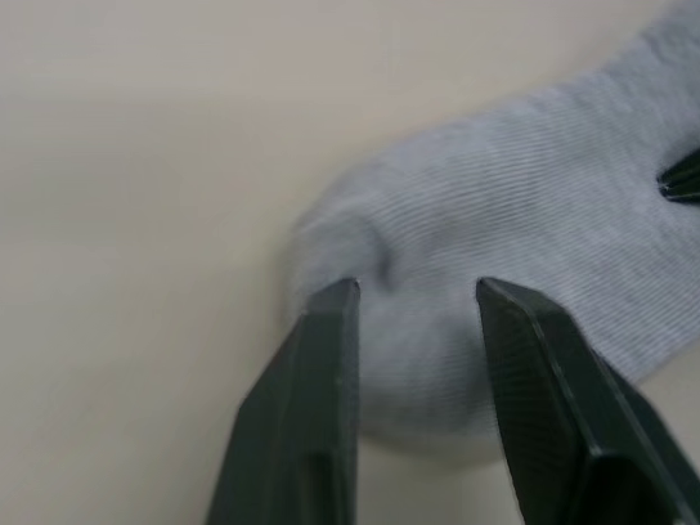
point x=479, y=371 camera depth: 10.3 centimeters.
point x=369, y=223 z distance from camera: 9.7 centimeters.
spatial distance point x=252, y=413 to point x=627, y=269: 9.1 centimeters.
